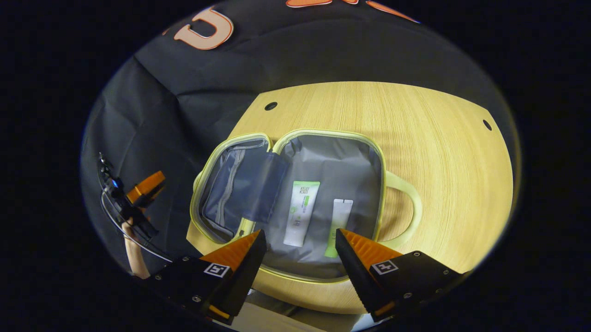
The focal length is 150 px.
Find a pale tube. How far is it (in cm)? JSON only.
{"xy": [304, 192], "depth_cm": 29.8}
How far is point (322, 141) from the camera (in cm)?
30.5
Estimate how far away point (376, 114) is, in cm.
34.6
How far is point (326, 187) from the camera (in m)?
0.298
